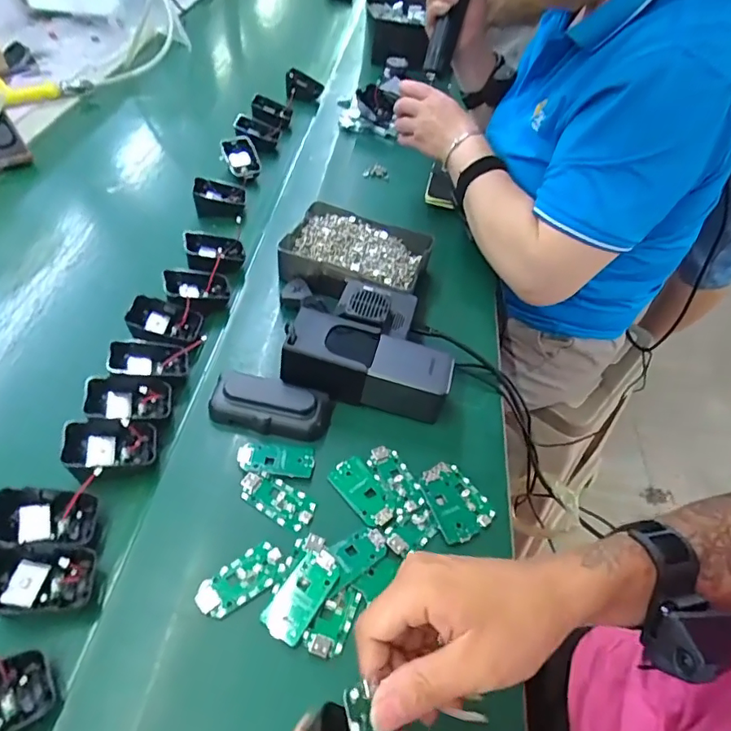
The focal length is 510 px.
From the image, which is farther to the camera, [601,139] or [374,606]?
[601,139]

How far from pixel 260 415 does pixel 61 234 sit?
41.7cm

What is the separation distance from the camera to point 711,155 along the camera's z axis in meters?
0.50

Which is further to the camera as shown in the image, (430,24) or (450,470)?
(430,24)

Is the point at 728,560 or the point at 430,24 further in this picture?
the point at 430,24

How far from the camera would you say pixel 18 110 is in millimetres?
831

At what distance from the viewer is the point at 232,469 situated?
43.4cm

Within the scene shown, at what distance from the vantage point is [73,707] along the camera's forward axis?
12.80 inches

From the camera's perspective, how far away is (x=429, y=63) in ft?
2.46

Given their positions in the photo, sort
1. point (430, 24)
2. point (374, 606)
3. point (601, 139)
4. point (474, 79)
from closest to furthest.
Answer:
point (374, 606)
point (601, 139)
point (430, 24)
point (474, 79)

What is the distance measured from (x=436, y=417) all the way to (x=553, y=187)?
10.84 inches

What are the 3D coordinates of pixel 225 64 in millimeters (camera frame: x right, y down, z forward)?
(-400, -862, 1470)

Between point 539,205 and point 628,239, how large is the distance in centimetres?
9.9

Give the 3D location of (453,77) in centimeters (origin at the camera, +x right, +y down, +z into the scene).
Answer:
(12.8, -42.0, 74.9)

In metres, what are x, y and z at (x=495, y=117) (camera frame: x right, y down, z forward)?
(0.184, -0.351, 0.727)

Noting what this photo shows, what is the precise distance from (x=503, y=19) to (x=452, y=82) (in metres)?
0.38

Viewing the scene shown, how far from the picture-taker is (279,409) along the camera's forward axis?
0.46 meters

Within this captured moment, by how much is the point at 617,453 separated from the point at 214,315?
114.6cm

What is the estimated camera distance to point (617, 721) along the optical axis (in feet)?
1.34

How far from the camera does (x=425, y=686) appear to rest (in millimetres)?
252

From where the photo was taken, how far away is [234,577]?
0.38 meters

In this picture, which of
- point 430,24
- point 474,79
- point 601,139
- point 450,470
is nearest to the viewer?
point 450,470

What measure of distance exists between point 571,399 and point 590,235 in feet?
1.18
